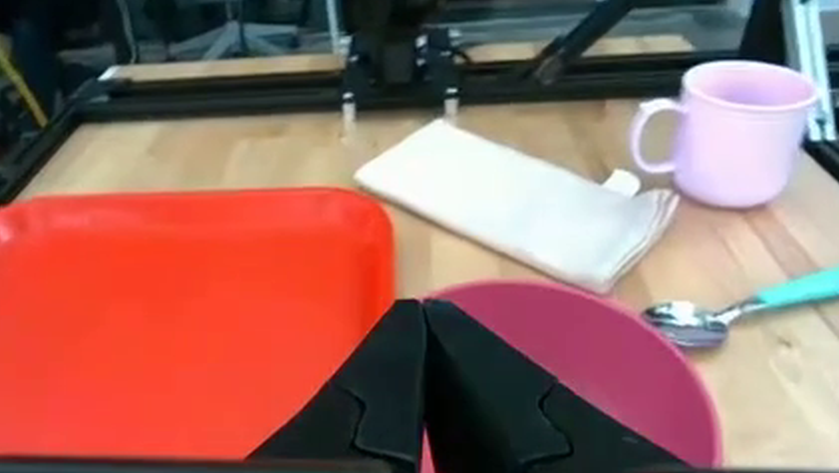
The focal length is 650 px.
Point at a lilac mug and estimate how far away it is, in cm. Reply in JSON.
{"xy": [744, 124], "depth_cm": 45.3}
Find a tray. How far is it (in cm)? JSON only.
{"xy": [88, 334], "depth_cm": 43.8}
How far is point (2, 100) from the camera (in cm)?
262.8
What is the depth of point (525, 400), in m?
0.069
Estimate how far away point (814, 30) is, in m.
0.590
